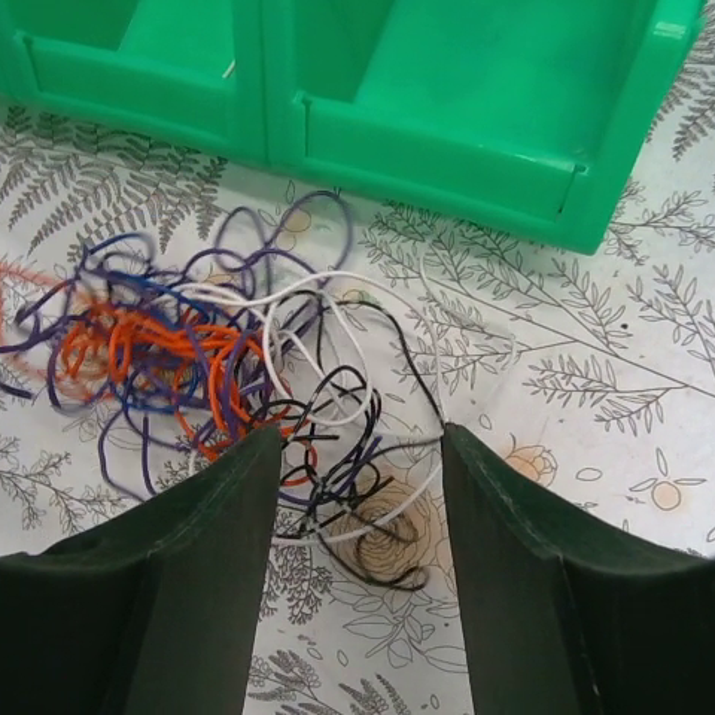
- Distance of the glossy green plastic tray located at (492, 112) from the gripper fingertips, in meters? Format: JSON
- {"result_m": 0.153}
